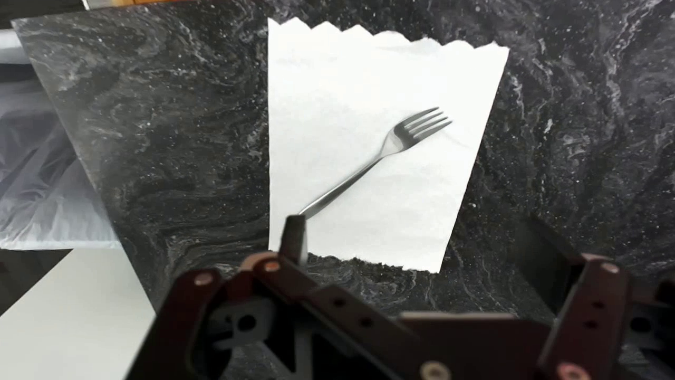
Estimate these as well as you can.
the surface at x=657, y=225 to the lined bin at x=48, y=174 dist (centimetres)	100.8
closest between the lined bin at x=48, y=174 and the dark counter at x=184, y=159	dark counter
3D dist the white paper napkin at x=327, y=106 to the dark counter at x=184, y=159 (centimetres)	16.3
